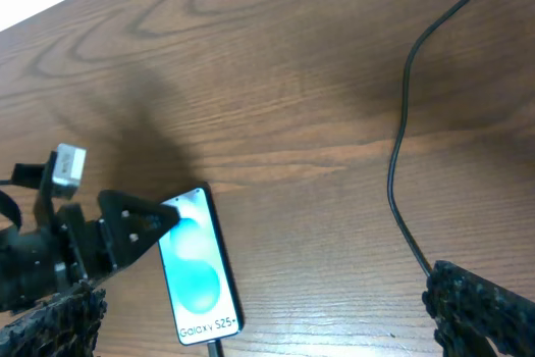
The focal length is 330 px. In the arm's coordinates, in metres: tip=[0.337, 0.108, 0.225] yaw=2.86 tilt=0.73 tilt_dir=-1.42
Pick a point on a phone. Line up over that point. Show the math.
Phone: at (206, 310)
Spot straight below the gripper: (339, 272)
Error right in the image ≈ -0.135 m
Error up in the image ≈ -0.042 m
Image right, in the arm's axes = (cos(yaw), sin(yaw)) = (cos(2.86), sin(2.86)) = (-0.961, 0.278)
Image up, in the arm's axes = (-sin(yaw), cos(yaw)) = (-0.278, -0.961)
Move = error right · image right + error up · image up = -0.135 · (-0.961, 0.278) + (-0.042) · (-0.278, -0.961) = (0.141, 0.003) m
New position = tip + move = (0.337, 0.108) + (0.141, 0.003) = (0.478, 0.111) m
Distance to move = √(0.141² + 0.003²) = 0.141 m
Lined up before moving (within 0.02 m)? 0.141 ≥ 0.02, so no
